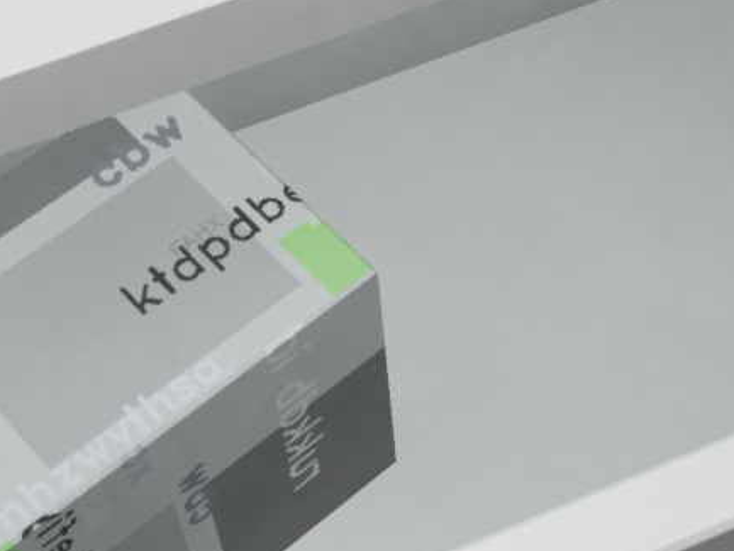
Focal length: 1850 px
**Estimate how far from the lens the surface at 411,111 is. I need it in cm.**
The surface at 411,111 has a depth from the camera of 44.0 centimetres.

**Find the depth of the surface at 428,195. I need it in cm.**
The z-distance from the camera to the surface at 428,195 is 42.6 centimetres.

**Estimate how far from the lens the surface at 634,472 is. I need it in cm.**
The surface at 634,472 lies at roughly 38.5 centimetres from the camera.

